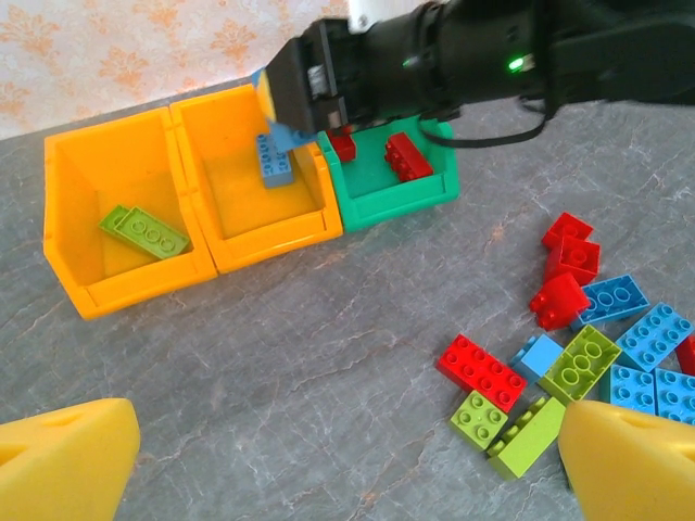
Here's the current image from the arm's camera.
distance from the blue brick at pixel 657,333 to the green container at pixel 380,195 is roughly 26.0 centimeters
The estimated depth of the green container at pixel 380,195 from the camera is 39.9 centimeters.
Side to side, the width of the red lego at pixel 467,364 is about 3.3 centimeters.
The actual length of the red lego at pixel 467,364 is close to 6.3 centimeters.
